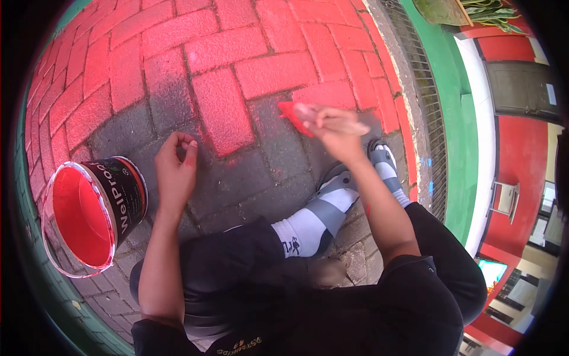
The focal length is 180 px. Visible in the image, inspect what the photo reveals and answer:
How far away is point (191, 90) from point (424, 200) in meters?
1.06

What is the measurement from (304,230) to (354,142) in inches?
8.35

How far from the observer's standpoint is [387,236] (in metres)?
0.32

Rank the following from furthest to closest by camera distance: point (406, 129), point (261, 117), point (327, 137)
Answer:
point (406, 129), point (261, 117), point (327, 137)

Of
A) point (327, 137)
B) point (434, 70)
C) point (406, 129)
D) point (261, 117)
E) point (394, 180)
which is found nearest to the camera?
point (327, 137)

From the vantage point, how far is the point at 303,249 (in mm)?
400

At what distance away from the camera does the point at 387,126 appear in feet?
1.85

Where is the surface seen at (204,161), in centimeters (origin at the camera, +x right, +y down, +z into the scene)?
(-19.0, -3.3, 36.5)

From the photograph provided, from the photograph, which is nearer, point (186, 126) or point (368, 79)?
point (186, 126)

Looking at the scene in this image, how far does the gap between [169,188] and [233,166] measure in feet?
0.56

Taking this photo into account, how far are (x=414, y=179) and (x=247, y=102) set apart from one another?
72.1 cm

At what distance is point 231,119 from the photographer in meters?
0.37

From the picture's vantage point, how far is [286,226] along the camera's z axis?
0.39 m

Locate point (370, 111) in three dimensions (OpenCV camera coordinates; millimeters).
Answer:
(254, -212, 524)

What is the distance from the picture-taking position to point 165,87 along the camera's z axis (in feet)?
0.98

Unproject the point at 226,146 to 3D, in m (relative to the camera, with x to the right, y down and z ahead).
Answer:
(-0.141, -0.066, 0.374)

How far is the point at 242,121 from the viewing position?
15.04 inches

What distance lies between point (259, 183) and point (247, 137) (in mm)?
111

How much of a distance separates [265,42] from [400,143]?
57.2 centimetres

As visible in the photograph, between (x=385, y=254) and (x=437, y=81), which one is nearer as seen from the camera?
(x=385, y=254)

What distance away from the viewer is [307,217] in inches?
15.65

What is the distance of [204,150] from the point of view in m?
0.36

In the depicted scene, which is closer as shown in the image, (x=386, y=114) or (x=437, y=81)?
(x=386, y=114)
